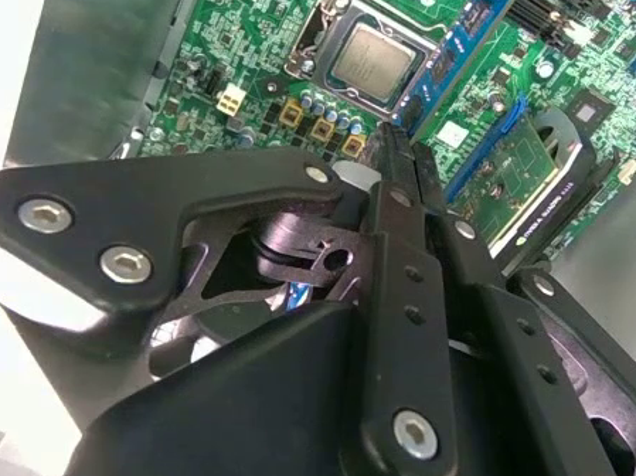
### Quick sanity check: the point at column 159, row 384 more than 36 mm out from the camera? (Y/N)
Y

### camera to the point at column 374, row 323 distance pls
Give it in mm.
81

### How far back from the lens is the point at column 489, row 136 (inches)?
11.1

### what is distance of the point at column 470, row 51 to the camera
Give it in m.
0.164

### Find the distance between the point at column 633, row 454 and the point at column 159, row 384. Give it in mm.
81

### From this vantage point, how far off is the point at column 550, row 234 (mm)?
309

